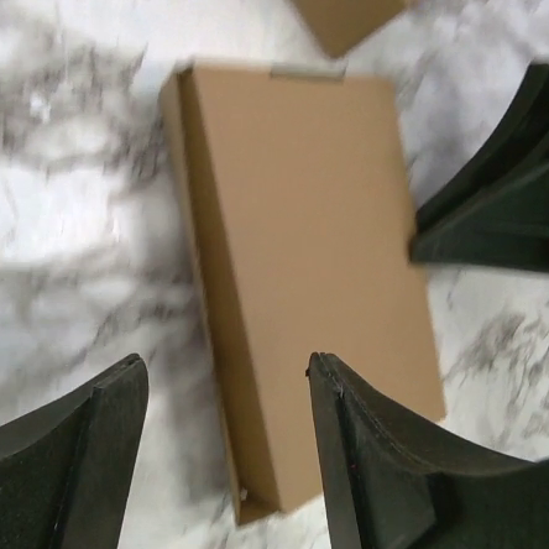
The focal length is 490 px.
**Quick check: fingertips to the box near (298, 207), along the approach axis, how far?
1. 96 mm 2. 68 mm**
1.

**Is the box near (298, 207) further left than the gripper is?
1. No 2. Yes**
1.

